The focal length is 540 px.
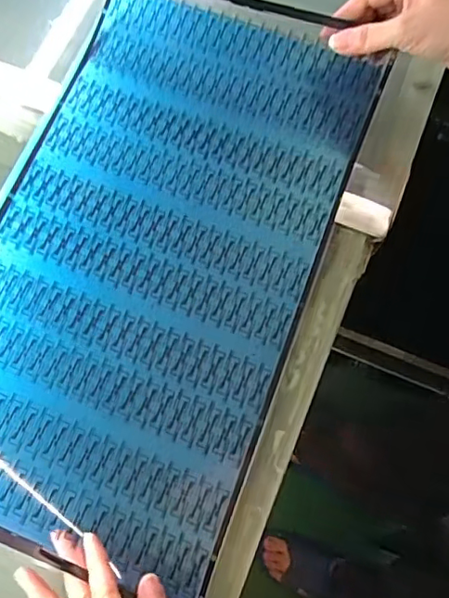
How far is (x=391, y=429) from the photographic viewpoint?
1070mm

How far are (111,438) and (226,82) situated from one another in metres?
0.33

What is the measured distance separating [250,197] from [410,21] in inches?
6.83

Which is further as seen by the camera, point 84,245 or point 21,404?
point 84,245

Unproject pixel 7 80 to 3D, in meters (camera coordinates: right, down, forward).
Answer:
(-0.200, -0.201, 0.488)

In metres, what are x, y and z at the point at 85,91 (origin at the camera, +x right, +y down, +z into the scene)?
(-0.128, -0.188, 0.491)

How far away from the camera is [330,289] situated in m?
0.46

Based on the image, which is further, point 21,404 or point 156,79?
point 156,79

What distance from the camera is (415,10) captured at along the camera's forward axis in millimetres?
460

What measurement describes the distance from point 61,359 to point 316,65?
0.34m

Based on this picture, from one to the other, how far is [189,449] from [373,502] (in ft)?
2.70

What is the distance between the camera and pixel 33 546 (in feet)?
1.03

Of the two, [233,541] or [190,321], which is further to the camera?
[190,321]

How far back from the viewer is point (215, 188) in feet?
1.54

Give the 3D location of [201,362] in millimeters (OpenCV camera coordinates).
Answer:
(-19, 50, 412)

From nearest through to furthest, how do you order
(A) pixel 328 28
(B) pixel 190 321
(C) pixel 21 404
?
(C) pixel 21 404 → (B) pixel 190 321 → (A) pixel 328 28

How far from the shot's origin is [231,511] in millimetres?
380

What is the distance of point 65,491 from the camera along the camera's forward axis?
1.147 feet

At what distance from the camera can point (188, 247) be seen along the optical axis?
44.6cm

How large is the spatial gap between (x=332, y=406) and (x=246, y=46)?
2.503 ft

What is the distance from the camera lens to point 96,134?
1.558 feet

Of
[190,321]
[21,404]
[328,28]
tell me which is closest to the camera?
[21,404]

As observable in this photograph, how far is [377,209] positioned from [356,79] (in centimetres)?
11.6
